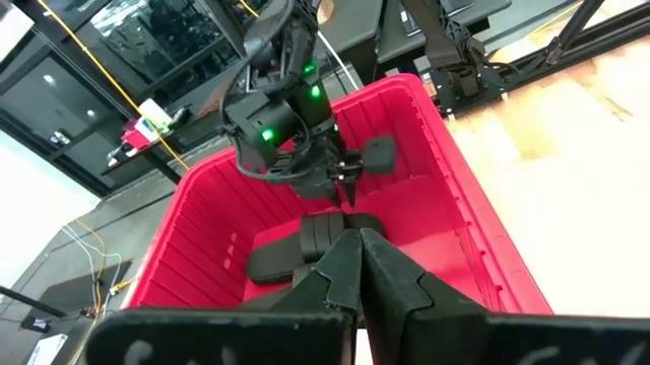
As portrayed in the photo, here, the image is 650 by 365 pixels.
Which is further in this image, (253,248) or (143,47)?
(143,47)

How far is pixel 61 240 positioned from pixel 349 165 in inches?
211.88

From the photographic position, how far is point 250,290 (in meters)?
0.617

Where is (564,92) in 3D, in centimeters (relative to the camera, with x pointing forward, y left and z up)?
(59.7, -43.3, 17.1)

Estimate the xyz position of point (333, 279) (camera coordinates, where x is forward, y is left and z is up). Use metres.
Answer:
(0.069, -0.001, -0.020)

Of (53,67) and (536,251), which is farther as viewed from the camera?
(53,67)

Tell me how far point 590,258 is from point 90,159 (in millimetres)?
5685

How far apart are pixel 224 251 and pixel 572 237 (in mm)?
546

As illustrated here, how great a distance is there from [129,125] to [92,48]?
7.232 feet

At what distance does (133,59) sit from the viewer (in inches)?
148.53

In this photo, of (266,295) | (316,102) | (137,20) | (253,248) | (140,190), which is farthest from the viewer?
(140,190)

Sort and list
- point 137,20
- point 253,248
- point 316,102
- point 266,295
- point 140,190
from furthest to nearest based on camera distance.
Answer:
point 140,190 → point 137,20 → point 253,248 → point 266,295 → point 316,102

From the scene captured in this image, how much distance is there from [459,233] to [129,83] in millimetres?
4535

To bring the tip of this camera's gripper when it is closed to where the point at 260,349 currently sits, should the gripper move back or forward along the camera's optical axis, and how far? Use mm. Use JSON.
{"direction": "back", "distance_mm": 74}

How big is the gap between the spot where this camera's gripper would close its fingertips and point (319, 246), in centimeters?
42.4

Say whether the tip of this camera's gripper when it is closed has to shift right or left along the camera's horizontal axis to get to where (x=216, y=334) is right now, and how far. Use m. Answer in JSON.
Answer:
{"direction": "left", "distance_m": 0.022}

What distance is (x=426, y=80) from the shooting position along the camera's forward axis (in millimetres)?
844

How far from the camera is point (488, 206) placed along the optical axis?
287mm

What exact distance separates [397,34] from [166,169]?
2577mm

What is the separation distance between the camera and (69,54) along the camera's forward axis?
371.9 centimetres

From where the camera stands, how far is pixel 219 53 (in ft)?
12.188

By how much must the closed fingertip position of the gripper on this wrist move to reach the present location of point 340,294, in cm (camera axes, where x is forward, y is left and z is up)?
(-4.7, 0.8, -0.2)

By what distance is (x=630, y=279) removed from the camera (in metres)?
0.365

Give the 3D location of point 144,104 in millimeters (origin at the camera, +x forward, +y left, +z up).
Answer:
(2184, 1227, 544)

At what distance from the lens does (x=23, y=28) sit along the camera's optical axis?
3499mm

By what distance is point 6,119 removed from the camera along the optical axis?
4.218m
